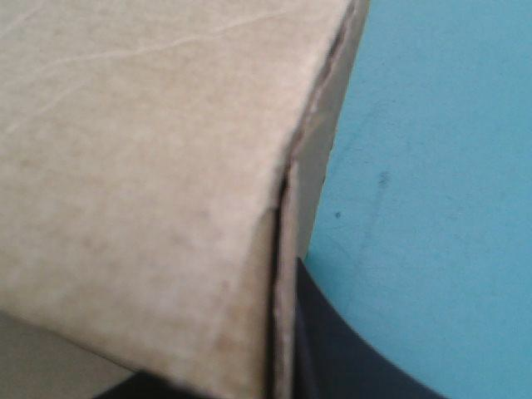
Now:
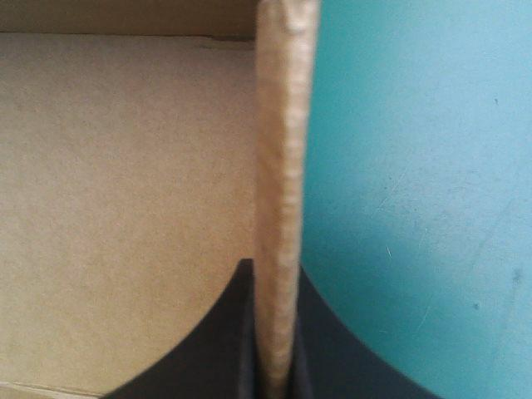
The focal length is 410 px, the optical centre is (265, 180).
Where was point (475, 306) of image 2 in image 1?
[337, 214]
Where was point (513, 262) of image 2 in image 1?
[379, 164]
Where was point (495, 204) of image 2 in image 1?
[361, 105]
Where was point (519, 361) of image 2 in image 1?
[386, 275]
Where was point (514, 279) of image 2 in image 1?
[380, 183]
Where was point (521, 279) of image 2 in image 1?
[388, 182]
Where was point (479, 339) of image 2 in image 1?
[340, 253]
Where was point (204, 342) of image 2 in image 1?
on the gripper
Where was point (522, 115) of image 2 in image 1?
[391, 20]
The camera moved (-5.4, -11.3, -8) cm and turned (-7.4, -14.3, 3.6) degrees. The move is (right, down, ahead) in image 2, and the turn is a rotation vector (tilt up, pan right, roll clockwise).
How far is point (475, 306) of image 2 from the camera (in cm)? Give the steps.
Match in image 1: (337, 214)
Lens distortion: small
With the camera's turn undone = (337, 214) rotated by (7.4, 14.3, -3.6) degrees = (450, 153)
Shift in y = 153 - 306 = -153 px
Pixels from centre = 153 - 180 = -27 px
Depth = (focal length * move down - pixels from centre * move ahead) / shift = (410 * (-11.3) - (-27) * (-8)) / (-153) = (-4633 - 216) / (-153) = -4849 / (-153) = 31.7 cm
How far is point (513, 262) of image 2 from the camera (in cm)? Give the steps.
Match in image 1: (379, 164)
Lens distortion: small
With the camera's turn undone = (379, 164) rotated by (7.4, 14.3, -3.6) degrees = (500, 94)
Shift in y = 94 - 262 = -168 px
Pixels from centre = 94 - 180 = -86 px
Depth = (focal length * move down - pixels from centre * move ahead) / shift = (410 * (-11.3) - (-86) * (-8)) / (-168) = (-4633 - 688) / (-168) = -5321 / (-168) = 31.7 cm
